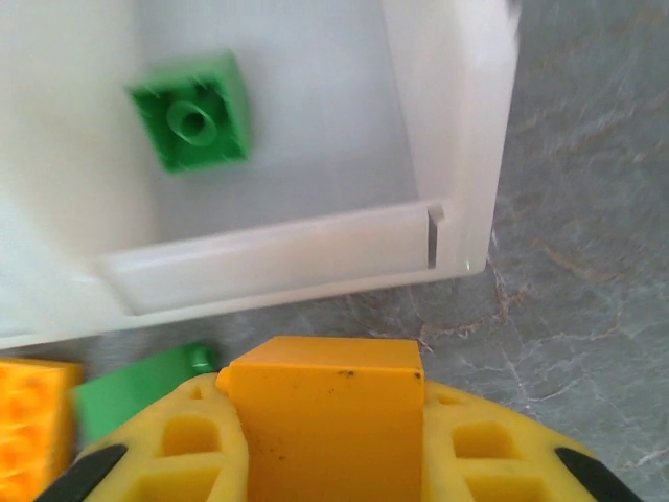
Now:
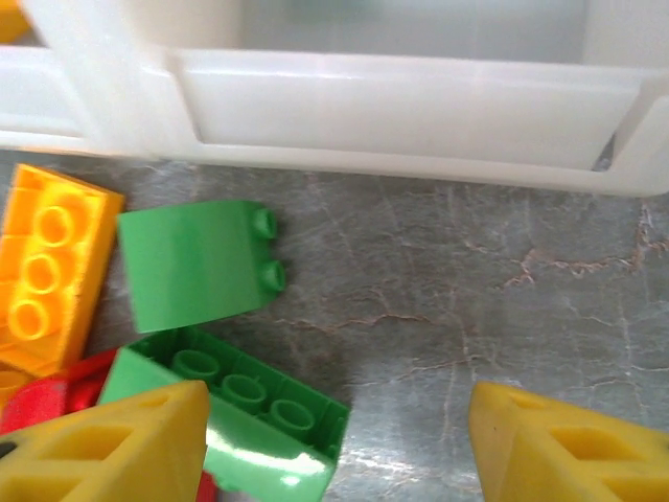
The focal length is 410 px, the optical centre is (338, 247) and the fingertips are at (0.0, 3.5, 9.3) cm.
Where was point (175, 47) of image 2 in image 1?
[94, 255]
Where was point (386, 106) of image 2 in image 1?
[265, 260]
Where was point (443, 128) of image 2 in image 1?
[312, 265]
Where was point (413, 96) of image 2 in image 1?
[282, 250]
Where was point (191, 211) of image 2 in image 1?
[137, 368]
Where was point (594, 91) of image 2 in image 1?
[401, 221]
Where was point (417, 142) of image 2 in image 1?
[297, 279]
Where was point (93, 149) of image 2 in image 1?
[44, 338]
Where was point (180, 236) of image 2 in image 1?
[131, 389]
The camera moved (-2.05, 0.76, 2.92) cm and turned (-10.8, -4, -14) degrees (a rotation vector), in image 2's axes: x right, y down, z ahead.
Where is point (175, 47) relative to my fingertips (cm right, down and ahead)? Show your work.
Same point in image 1: (94, 255)
Lens distortion: small
Without the rotation = (94, 255) rotated by (10.8, 4, 14) degrees = (140, 123)
Shift in y = 123 - 47 = 76 px
Pixels from centre = 123 - 247 = -124 px
Depth = (focal length * move down - pixels from centre * move ahead) / shift = (410 * 0.76 - (-124) * 2.92) / 76 = (311.6 - (-362.08)) / 76 = 673.68 / 76 = 8.9 cm
Right of the camera = (x - centre x) * depth / focal length = (175 - 338) * 8.9 / 410 = -3.5 cm
Down from the camera = (y - centre y) * depth / focal length = (47 - 247) * 8.9 / 410 = -4.3 cm
From the fingertips = (right, down, depth) - fingertips = (-3.5, -4.3, 8.9) - (0.0, 3.5, 9.3) = (-3.5, -7.8, -0.4) cm
Between the fingers? no
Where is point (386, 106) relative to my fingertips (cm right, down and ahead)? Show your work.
Same point in image 1: (265, 260)
Lens distortion: small
Without the rotation = (265, 260) rotated by (10.8, 4, 14) degrees = (302, 168)
Shift in x = 302 - 386 = -84 px
Pixels from centre = 302 - 338 = -36 px
Depth = (focal length * move right - pixels from centre * move ahead) / shift = (410 * (-2.05) - (-36) * 2.92) / (-84) = (-840.5 - (-105.12)) / (-84) = -735.38 / (-84) = 8.8 cm
Right of the camera = (x - centre x) * depth / focal length = (386 - 338) * 8.8 / 410 = 1.0 cm
Down from the camera = (y - centre y) * depth / focal length = (106 - 247) * 8.8 / 410 = -3.0 cm
From the fingertips = (right, down, depth) - fingertips = (1.0, -3.0, 8.8) - (0.0, 3.5, 9.3) = (1.0, -6.5, -0.5) cm
Between the fingers? no
